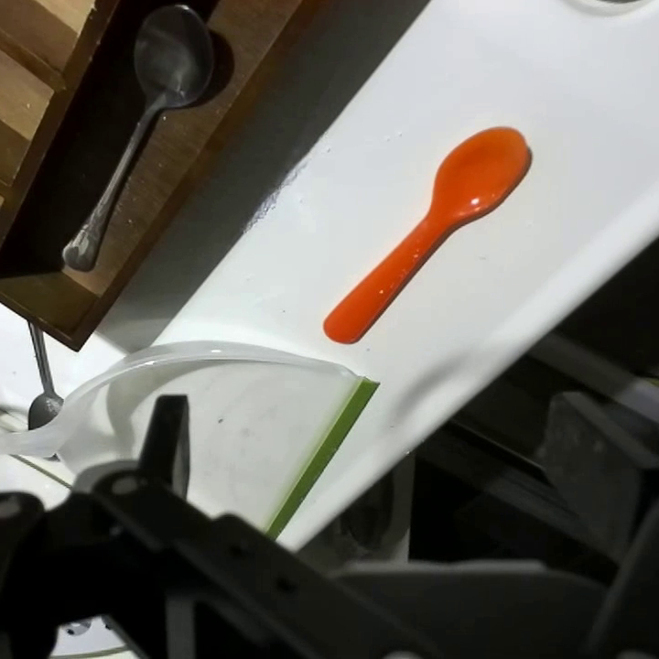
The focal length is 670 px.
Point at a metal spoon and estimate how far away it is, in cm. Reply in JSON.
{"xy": [43, 399], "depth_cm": 51.3}
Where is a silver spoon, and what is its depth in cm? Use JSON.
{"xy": [173, 42], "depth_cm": 30.6}
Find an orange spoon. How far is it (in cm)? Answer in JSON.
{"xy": [486, 163], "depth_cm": 32.0}
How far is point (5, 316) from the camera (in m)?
0.47
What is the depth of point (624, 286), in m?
1.18
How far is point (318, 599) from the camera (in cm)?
8.2
